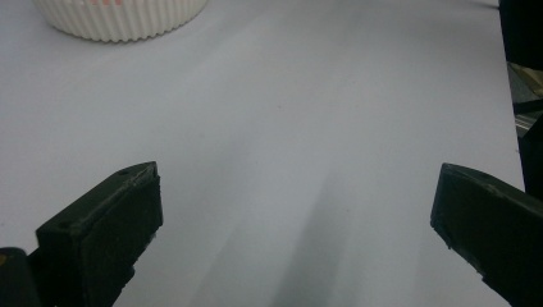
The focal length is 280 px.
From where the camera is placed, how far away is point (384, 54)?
26.3 cm

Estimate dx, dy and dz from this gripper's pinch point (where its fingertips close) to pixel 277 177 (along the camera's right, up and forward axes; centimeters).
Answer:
(-0.6, -0.7, 5.5)

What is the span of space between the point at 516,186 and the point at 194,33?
0.273 metres

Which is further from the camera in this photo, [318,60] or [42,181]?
[318,60]

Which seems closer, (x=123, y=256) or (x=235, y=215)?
(x=123, y=256)

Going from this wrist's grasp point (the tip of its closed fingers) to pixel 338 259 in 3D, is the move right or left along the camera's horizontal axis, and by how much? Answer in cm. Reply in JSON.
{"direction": "right", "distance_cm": 2.5}

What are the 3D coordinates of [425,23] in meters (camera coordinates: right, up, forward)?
(0.172, 0.146, 0.308)

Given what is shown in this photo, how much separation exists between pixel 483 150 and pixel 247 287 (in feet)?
0.636

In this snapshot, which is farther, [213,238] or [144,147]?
[144,147]

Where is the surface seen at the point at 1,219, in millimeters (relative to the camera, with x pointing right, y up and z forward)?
(-132, -32, 135)

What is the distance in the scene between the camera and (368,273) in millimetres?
141

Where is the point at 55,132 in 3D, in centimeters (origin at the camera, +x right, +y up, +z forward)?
(-13.1, 1.3, 16.8)

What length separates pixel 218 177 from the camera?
163 millimetres

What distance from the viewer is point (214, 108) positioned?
19.5 centimetres

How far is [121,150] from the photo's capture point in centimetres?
16.6

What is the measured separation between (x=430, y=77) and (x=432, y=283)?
0.184 metres

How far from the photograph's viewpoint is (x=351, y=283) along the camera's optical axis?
0.137 m

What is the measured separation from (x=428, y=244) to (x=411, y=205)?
24 mm

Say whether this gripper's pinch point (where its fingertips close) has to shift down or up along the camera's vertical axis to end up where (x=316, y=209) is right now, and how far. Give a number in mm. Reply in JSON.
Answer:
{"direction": "down", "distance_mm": 24}

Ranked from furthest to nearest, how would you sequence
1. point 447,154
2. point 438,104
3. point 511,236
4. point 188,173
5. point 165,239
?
1. point 438,104
2. point 447,154
3. point 188,173
4. point 165,239
5. point 511,236

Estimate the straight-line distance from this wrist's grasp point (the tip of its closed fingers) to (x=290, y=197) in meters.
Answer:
0.051

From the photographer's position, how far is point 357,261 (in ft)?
0.472

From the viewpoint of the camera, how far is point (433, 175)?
0.603ft

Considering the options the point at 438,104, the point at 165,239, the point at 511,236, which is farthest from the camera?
the point at 438,104

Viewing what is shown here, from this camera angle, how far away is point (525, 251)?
0.062 meters

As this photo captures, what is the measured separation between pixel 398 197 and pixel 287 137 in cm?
7.9

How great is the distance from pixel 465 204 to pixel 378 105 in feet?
0.520
